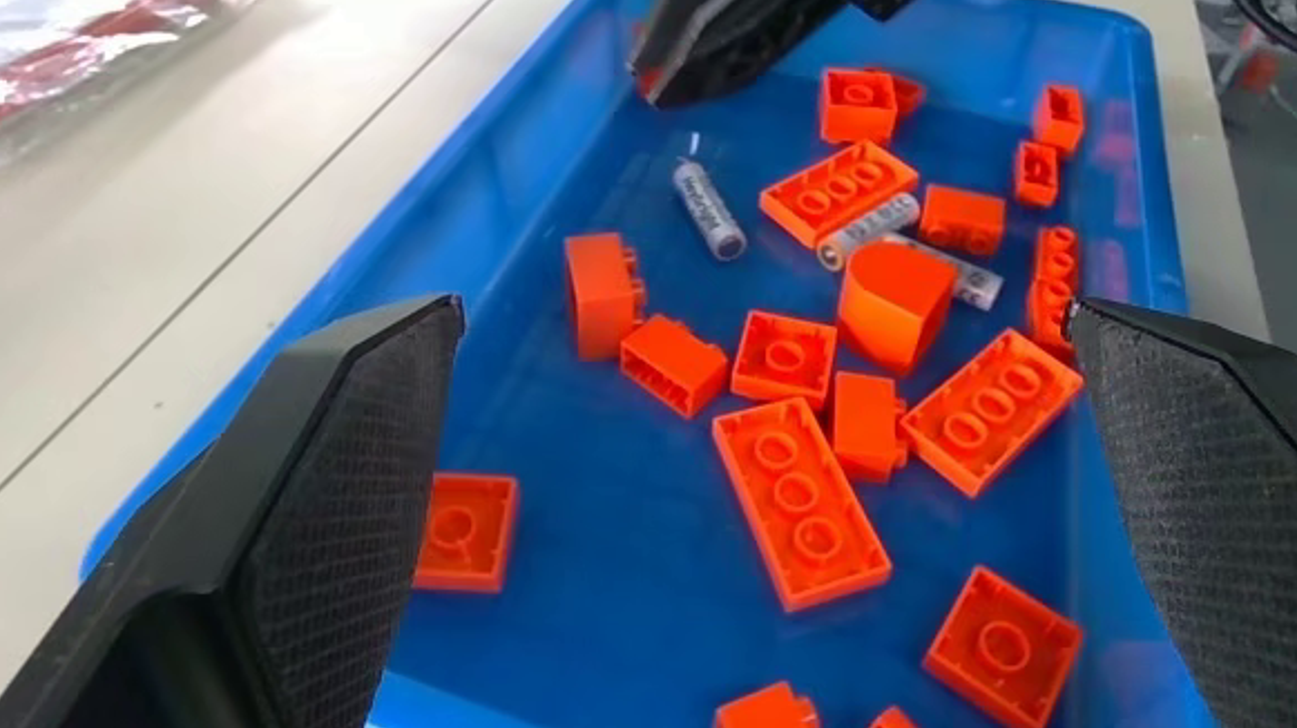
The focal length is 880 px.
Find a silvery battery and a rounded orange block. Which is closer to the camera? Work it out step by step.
Silvery battery: at (702, 199), depth ~ 32.7 cm
Rounded orange block: at (896, 293), depth ~ 27.5 cm
Compare the depths: 27.5 < 32.7
Answer: rounded orange block
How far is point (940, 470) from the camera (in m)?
0.253
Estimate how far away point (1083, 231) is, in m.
0.326
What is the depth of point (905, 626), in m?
0.227
